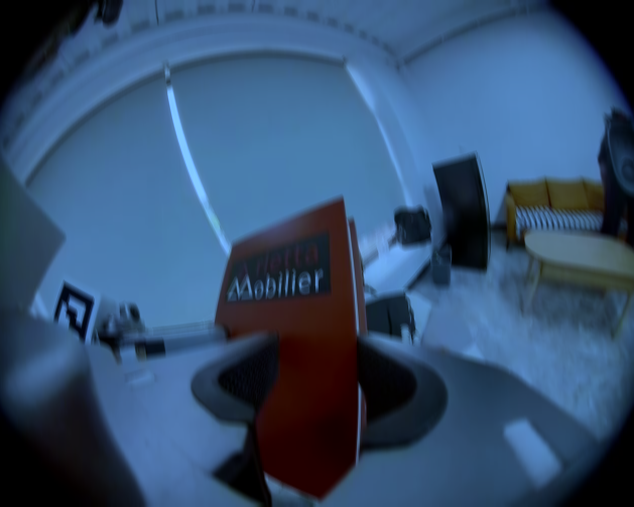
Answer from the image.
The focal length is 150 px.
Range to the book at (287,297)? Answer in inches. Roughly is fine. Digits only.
4
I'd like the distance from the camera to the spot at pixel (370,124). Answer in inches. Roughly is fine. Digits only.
49
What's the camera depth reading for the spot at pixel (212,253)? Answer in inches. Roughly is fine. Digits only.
30
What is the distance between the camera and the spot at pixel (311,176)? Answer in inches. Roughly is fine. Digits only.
39
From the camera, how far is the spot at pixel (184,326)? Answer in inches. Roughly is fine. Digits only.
27
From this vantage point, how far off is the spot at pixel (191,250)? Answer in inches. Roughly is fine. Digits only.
28
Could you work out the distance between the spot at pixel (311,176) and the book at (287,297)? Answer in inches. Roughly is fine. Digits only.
41
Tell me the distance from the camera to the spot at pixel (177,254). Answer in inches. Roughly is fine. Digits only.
26
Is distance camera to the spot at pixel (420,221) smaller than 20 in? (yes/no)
No.
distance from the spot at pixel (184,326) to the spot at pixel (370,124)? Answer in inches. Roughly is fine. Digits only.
88
